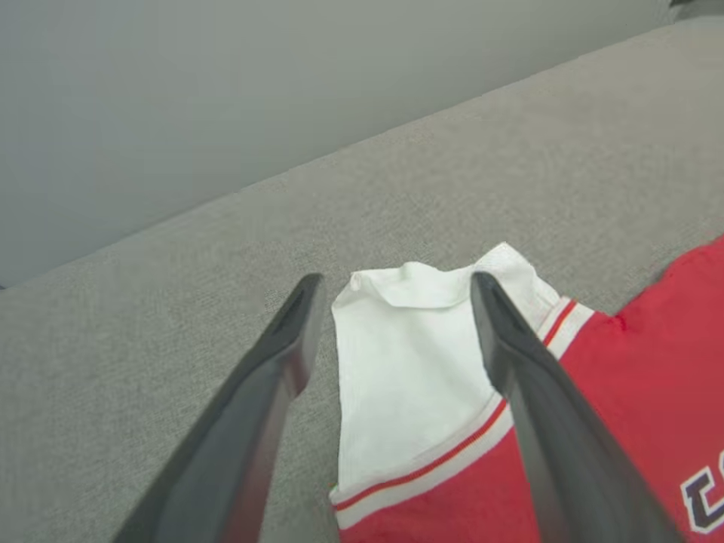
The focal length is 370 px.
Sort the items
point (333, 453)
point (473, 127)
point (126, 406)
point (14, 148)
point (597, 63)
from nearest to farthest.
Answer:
point (333, 453) → point (126, 406) → point (473, 127) → point (597, 63) → point (14, 148)

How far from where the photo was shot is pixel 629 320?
0.197m

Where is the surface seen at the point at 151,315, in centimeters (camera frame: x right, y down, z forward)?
(-13.1, 2.7, 23.5)

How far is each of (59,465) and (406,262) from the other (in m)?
0.217

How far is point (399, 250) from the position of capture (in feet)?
0.788

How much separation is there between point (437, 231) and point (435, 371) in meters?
0.099

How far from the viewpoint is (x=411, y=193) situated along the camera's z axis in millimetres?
270

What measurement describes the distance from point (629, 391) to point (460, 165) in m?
0.188

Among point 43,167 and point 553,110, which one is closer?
point 553,110

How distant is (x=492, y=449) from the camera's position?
0.175m

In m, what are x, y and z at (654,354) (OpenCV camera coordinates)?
(0.158, 0.045, 0.187)

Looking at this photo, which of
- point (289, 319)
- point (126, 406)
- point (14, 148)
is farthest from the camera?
point (14, 148)

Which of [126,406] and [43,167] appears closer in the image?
[126,406]

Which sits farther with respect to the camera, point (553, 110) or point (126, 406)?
point (553, 110)

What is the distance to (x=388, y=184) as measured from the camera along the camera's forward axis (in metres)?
0.279

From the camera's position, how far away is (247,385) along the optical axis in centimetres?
7.3

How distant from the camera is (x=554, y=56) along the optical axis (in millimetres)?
527

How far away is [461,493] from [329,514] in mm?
61

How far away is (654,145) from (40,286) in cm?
47.4

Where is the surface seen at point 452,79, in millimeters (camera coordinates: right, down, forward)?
(128, -273, 505)

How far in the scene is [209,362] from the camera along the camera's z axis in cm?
21.3

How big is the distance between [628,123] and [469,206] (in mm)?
174

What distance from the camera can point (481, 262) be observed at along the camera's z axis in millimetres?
215
